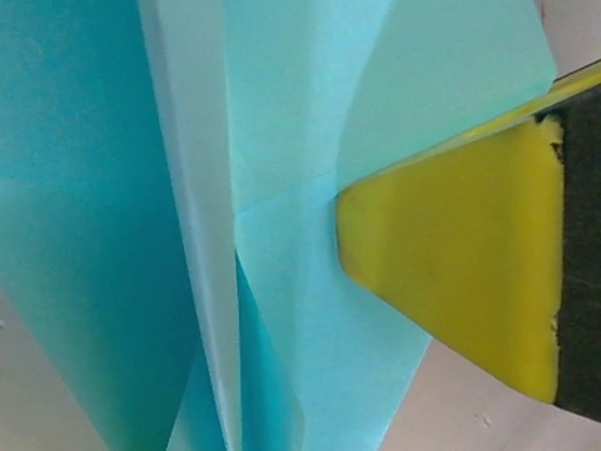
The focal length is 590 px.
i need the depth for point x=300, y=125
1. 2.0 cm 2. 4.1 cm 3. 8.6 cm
3

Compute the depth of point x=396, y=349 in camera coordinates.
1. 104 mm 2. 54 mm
1

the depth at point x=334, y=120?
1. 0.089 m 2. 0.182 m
1

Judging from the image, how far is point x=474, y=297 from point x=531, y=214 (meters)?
0.013 m

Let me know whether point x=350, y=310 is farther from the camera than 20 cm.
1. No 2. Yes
1

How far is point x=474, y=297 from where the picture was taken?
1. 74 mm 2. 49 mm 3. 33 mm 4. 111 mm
1

